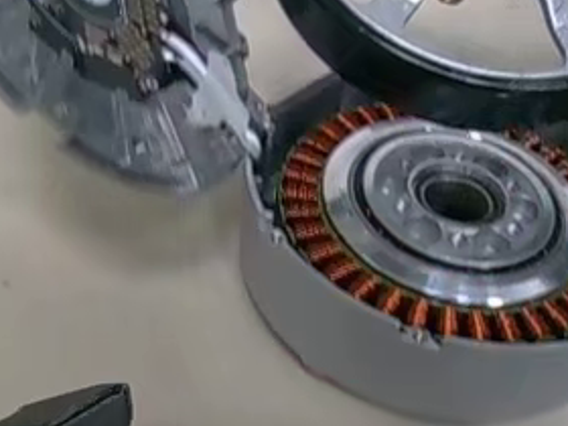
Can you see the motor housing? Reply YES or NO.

YES.

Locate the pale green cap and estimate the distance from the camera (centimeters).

I can't tell, because I don't see any pale green cap.

